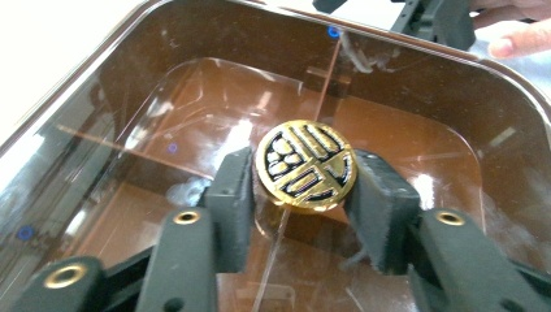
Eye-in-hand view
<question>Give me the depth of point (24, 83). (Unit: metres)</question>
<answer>Point (24, 83) sits about 0.215 m away.</answer>
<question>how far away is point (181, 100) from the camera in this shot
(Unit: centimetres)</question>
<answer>About 21.0 cm.</answer>
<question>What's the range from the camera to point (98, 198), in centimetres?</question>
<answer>17.0 cm from the camera.</answer>
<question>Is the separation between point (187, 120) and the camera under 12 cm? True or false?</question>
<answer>False.</answer>
